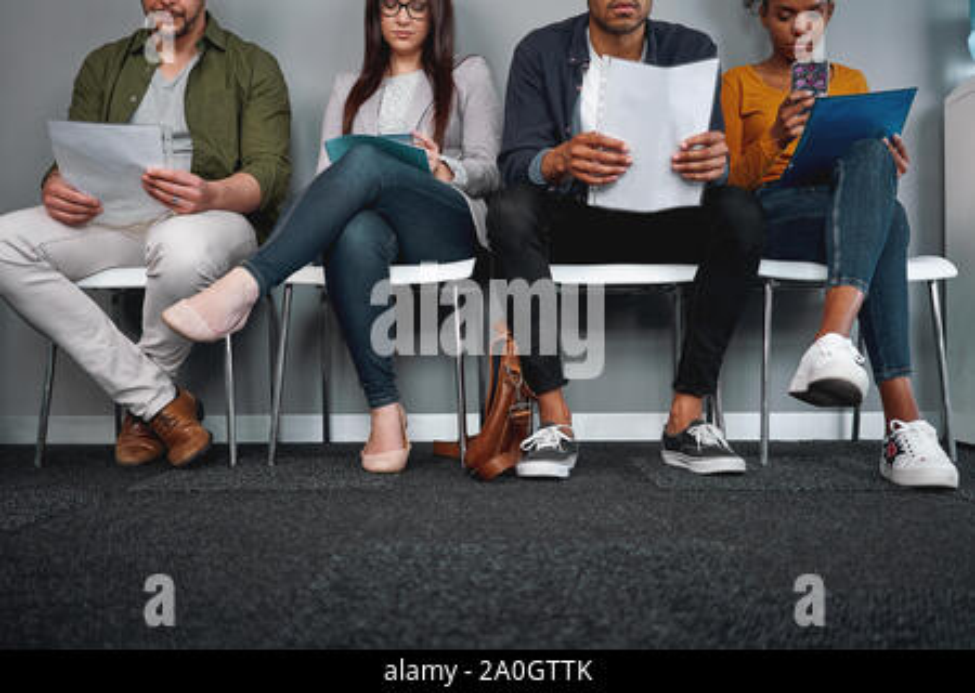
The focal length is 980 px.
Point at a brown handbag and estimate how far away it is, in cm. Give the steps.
Location: (499, 419)
Endpoints: (479, 477), (514, 341)
Size in pixels = √((514 - 479)² + (477 - 341)²) = 140 px
True size ≈ 29.8 cm
Depth = focal length × true size / size in pixels = 980 × 29.8 / 140 = 208.6 cm
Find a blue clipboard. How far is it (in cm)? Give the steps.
Location: (846, 131)
Endpoints: (778, 180), (915, 89)
Size in pixels = √((915 - 778)² + (180 - 89)²) = 164 px
True size ≈ 33.8 cm
Depth = focal length × true size / size in pixels = 980 × 33.8 / 164 = 202.0 cm
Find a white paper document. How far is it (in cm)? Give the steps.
Location: (653, 131)
Endpoints: (638, 211), (666, 68)
Size in pixels = √((666 - 638)² + (211 - 68)²) = 146 px
True size ≈ 30.1 cm
Depth = focal length × true size / size in pixels = 980 × 30.1 / 146 = 202.0 cm
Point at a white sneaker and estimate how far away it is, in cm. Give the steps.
Location: (830, 373)
Endpoints: (791, 395), (863, 358)
Size in pixels = √((863 - 791)² + (395 - 358)²) = 81 px
True size ≈ 14.8 cm
Depth = focal length × true size / size in pixels = 980 × 14.8 / 81 = 179.1 cm
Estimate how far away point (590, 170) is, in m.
2.025
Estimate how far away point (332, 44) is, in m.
2.834
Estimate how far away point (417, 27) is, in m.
2.504
